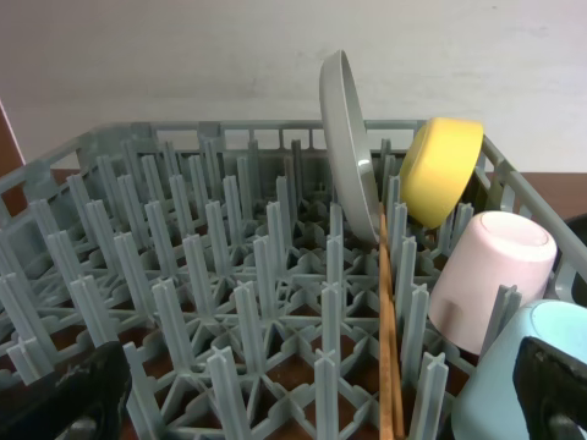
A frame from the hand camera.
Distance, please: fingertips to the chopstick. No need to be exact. 17 cm in a straight line.
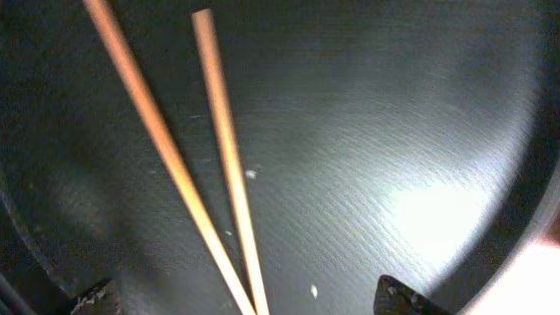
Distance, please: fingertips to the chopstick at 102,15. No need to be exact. 15 cm in a straight line.
